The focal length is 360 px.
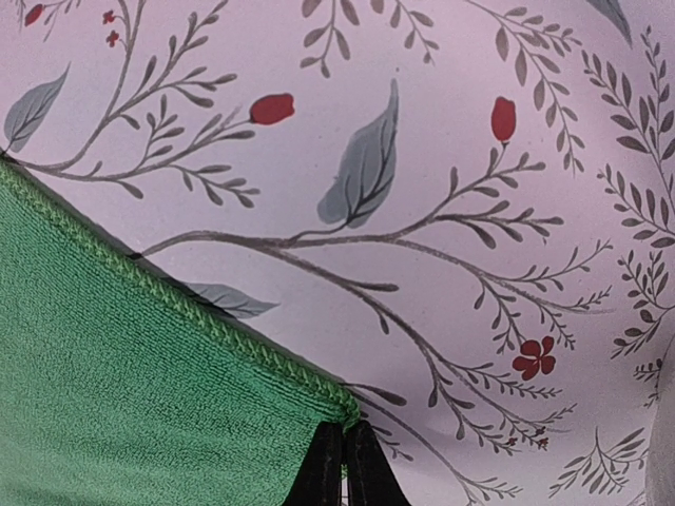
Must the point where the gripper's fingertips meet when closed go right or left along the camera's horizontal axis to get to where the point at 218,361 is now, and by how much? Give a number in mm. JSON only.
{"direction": "left", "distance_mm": 32}

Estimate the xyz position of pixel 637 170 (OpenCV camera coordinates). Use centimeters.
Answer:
(7.9, -2.1, 7.1)

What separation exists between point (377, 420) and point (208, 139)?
3.31 inches

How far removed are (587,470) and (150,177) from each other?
181mm

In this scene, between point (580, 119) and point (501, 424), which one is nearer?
point (580, 119)

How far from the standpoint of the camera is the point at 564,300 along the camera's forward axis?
8.1 cm

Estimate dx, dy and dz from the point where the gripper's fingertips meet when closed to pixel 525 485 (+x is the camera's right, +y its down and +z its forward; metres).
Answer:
(0.069, 0.036, 0.009)

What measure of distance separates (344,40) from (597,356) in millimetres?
110

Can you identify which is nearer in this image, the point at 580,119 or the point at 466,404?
the point at 580,119

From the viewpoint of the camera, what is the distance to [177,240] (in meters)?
0.079

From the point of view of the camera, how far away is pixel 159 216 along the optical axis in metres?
0.078

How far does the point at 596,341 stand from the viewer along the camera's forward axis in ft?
0.278

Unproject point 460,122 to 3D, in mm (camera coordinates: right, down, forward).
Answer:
(26, -27, 70)

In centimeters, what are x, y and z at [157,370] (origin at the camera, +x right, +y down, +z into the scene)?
(-5.1, 3.3, 8.8)

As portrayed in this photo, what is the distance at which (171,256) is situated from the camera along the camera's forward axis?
0.264 feet

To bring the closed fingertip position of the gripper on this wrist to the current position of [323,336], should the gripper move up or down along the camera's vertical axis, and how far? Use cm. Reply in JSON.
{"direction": "up", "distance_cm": 3.2}

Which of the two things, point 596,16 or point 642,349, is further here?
point 642,349

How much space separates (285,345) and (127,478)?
98mm

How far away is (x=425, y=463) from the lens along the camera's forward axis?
9.8cm

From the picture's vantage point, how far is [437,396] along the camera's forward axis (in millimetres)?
90

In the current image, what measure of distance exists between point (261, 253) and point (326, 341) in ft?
0.087

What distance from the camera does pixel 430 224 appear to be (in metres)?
0.077

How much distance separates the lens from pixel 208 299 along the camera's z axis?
0.273 feet

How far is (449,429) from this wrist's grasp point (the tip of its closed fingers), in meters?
0.031

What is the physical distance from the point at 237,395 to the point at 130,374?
3.4 centimetres
